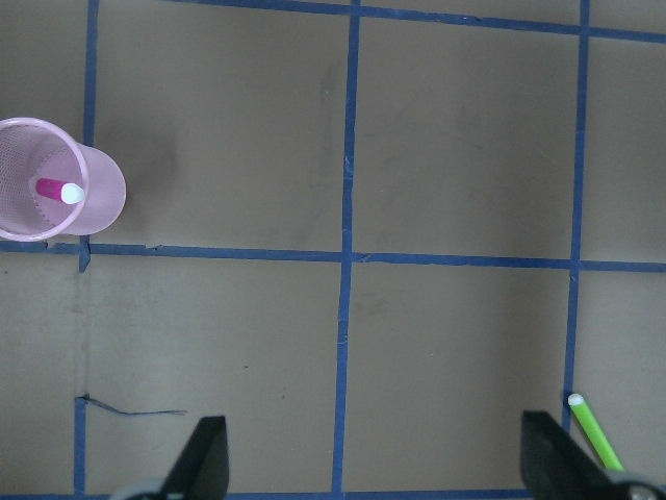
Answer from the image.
how far away is pixel (368, 203) from the camera in this shot
47.8 centimetres
Guess how far pixel (105, 285) is from the lens.
45.5 centimetres
For the log: distance between pixel (573, 463) and pixel (538, 21)?
49.2 centimetres
At what distance from the camera does pixel (493, 363) appear?
49.6 centimetres
Which of these two is further from the camera: pixel (462, 443), pixel (573, 463)?
pixel (462, 443)
